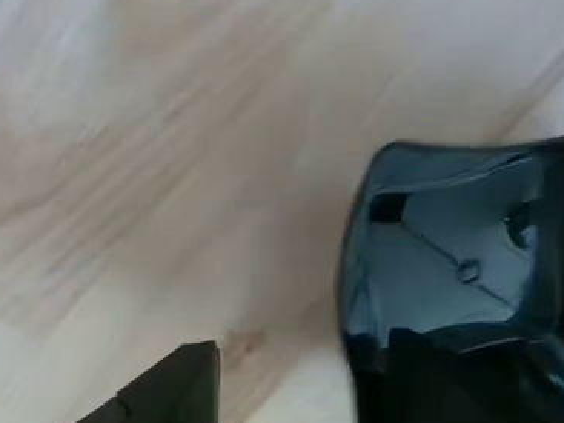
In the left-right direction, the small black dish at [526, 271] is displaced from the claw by 5.2 cm right.
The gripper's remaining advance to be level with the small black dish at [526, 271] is 0.9 cm.
